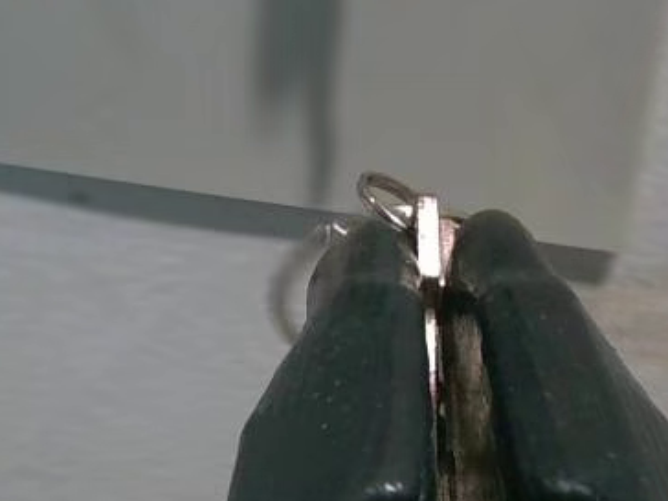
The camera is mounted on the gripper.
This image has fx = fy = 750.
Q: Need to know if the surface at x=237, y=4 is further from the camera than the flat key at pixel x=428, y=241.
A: Yes
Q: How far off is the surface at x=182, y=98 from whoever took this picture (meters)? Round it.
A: 0.19 m.
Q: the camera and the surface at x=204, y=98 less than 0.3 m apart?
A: Yes
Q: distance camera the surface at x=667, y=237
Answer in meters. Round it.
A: I'd say 0.17 m.
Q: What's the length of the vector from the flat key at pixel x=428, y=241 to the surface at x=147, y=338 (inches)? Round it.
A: About 6 in.
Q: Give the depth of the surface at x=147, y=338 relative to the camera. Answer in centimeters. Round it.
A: The camera is 24 cm from the surface at x=147, y=338.
